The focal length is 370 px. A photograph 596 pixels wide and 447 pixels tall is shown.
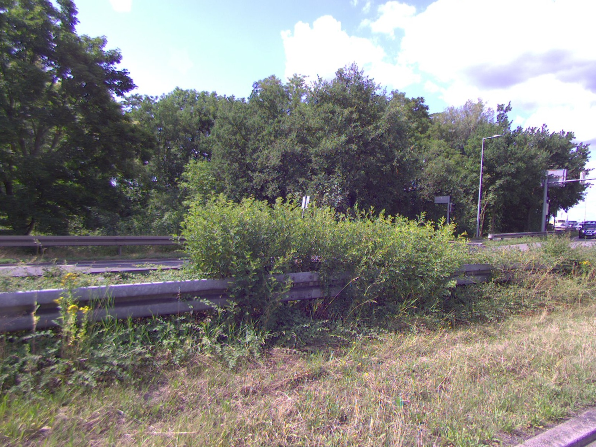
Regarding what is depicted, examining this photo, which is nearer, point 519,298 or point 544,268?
point 519,298

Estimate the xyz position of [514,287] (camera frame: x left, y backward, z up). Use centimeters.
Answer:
(-328, -549, -94)

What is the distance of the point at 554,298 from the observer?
5665 millimetres

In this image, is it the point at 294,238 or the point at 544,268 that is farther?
the point at 544,268

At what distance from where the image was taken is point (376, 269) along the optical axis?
14.0ft

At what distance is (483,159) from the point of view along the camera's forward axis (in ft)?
110

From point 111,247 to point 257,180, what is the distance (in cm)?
1157

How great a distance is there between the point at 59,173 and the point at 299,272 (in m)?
14.7

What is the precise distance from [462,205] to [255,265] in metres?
36.9

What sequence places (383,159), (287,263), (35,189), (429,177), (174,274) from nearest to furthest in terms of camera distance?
(174,274) → (287,263) → (35,189) → (383,159) → (429,177)

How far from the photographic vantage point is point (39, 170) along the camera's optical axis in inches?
531

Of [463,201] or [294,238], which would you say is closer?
[294,238]

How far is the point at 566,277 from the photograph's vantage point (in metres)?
5.95

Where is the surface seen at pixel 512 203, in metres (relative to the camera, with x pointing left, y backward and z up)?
(-24.95, -42.09, 2.19)

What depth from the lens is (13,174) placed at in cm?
1369

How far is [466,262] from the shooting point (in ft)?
18.3

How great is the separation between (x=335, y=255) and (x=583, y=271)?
5311mm

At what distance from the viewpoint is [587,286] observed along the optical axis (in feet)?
20.6

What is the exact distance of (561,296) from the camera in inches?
234

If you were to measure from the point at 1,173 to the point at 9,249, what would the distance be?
3.67 m

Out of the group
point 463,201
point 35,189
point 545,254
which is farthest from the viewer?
point 463,201

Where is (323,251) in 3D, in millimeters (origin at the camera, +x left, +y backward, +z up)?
(-297, -4172, -312)

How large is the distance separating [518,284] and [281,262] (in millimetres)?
4367
